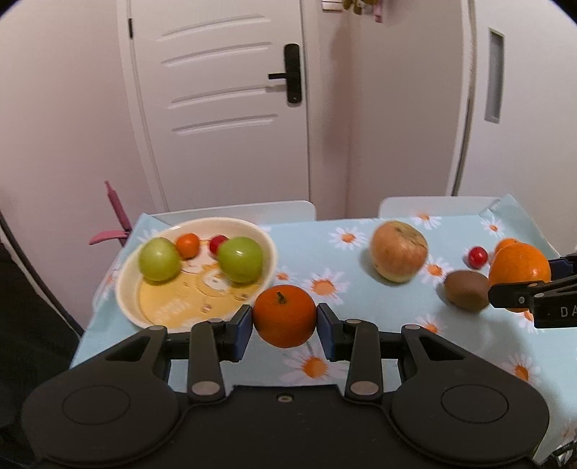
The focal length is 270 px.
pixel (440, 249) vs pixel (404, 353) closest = Pixel (404, 353).
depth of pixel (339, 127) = 112.8 cm.
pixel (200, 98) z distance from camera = 101.7 cm.
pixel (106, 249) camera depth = 88.1 cm.
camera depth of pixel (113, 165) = 91.8 cm.
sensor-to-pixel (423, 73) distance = 44.4 cm.
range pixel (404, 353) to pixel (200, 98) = 124.0 cm.
